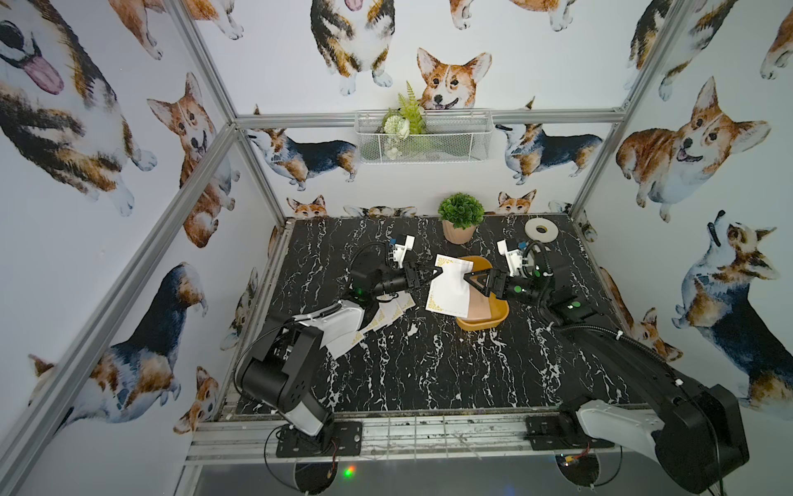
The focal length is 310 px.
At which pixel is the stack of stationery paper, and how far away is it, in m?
(479, 306), 0.978 m
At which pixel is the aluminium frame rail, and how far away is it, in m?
(242, 115), 0.938 m
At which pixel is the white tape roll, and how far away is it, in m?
(530, 227), 1.209 m
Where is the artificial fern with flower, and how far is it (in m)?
(397, 125), 0.837 m
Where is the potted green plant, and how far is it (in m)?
(459, 213), 1.013 m
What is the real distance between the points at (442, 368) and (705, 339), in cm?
63.5
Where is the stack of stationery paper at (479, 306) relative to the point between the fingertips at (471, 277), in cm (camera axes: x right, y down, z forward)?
6.2, 11.3, 20.2
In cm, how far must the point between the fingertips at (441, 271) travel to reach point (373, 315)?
20.5
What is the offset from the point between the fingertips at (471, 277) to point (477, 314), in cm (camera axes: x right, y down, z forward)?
5.2, 13.4, 17.8
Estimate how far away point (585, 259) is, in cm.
110.6
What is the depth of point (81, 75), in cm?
51.3
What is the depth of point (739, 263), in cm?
64.8
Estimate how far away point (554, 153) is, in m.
1.076
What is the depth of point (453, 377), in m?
0.847
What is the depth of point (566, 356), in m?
0.883
